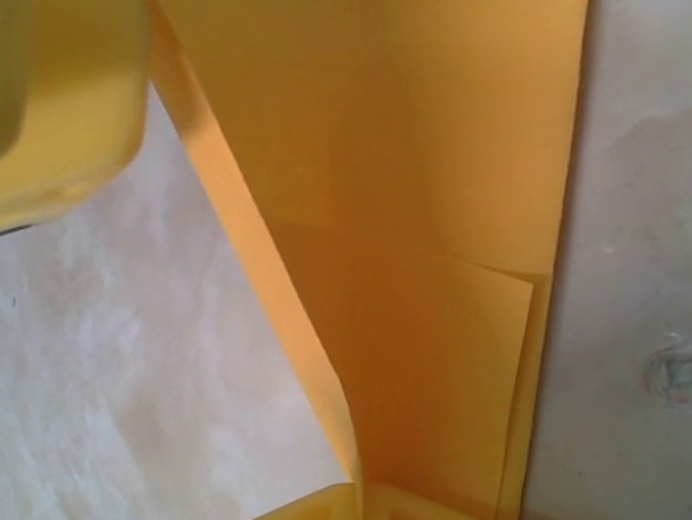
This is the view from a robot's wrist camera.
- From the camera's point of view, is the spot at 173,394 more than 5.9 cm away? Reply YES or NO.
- YES
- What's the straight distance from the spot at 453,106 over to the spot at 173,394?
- 9.7 cm
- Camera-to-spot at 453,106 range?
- 8.1 cm
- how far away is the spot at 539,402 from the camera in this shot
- 7.6 cm
